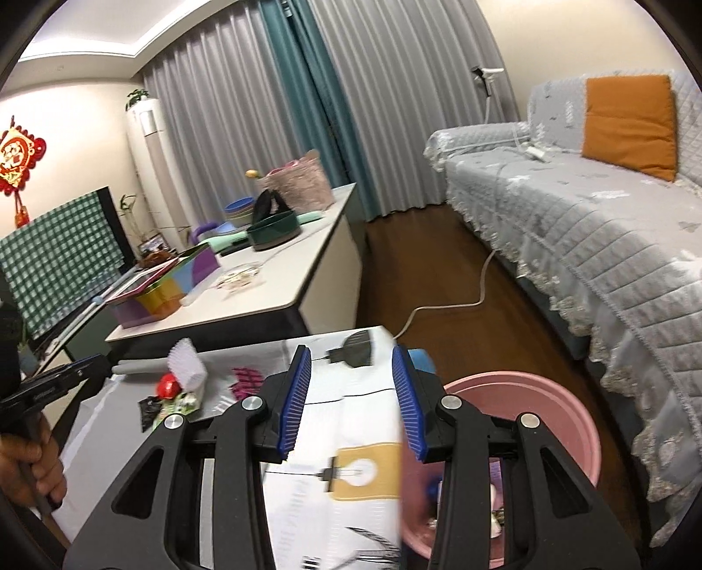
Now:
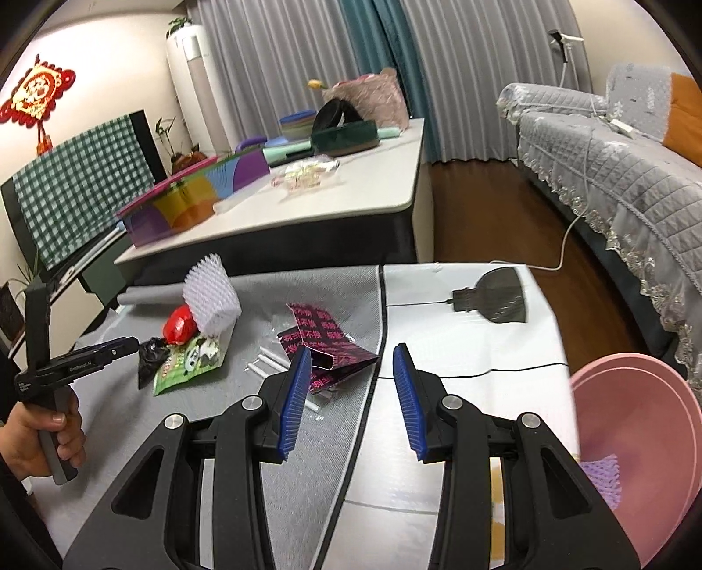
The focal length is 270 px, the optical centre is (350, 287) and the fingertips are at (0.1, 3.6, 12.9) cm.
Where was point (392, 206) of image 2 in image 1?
[284, 304]
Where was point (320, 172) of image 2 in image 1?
[248, 277]
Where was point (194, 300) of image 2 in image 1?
[176, 368]
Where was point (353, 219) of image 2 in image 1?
[267, 313]
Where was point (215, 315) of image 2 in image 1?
[191, 378]
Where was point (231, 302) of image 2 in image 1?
[200, 369]
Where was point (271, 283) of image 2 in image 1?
[223, 356]
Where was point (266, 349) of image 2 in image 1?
[225, 397]
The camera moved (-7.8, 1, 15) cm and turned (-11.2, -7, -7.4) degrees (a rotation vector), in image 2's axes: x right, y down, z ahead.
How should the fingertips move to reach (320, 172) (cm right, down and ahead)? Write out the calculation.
In image 1: (248, 277)
Lens distortion: too large to triangulate
Depth ≈ 29.2 cm
Right of the camera ≈ -3.5 cm
Down from the camera ≈ -13.3 cm
From the fingertips = (right, down, depth) − fingertips = (-3.5, -13.3, 29.2) − (0.1, 3.6, 12.9) = (-3.6, -16.9, 16.3) cm
Would the fingertips close on that exact spot? no
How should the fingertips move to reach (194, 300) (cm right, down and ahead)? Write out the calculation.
In image 1: (176, 368)
Lens distortion: too large to triangulate
Depth ≈ 25.1 cm
Right of the camera ≈ -16.6 cm
Down from the camera ≈ 1.3 cm
From the fingertips = (right, down, depth) − fingertips = (-16.6, 1.3, 25.1) − (0.1, 3.6, 12.9) = (-16.7, -2.3, 12.2) cm
Would the fingertips close on that exact spot? no
